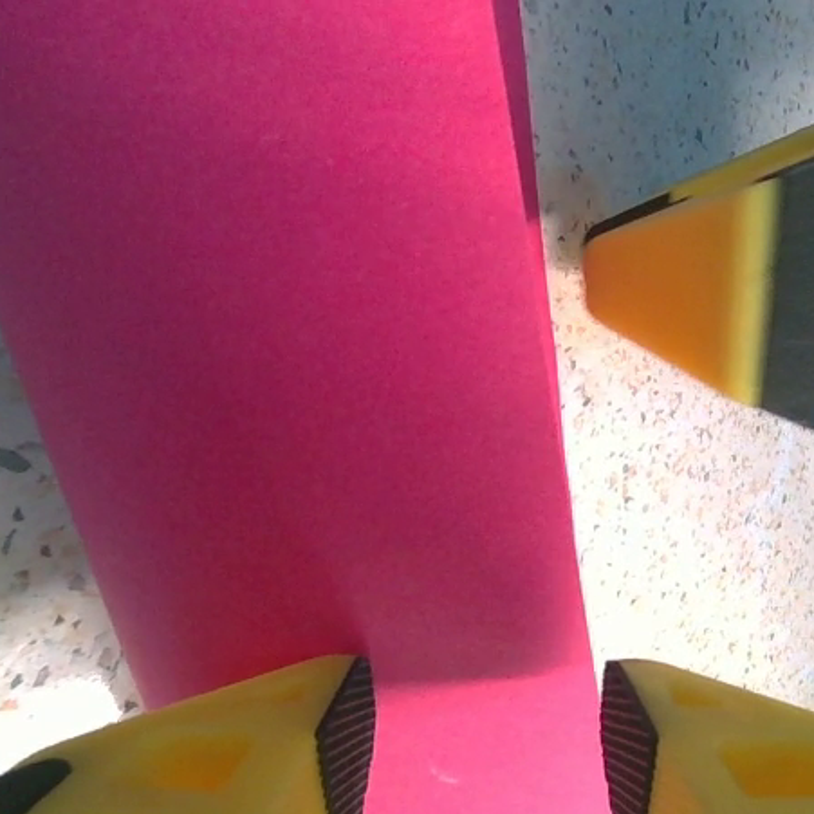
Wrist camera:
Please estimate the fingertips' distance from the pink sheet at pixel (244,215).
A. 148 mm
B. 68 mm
B
